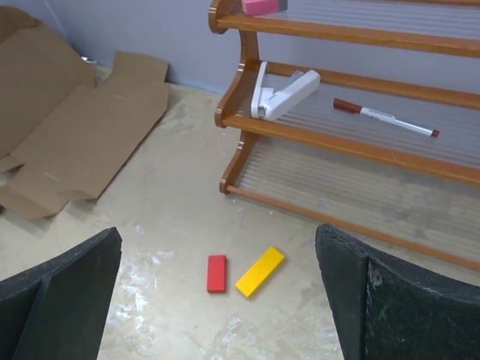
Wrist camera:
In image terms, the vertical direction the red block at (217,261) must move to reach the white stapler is up.
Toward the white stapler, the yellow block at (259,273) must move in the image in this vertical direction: up.
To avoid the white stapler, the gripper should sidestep left.
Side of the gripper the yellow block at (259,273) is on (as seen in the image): right
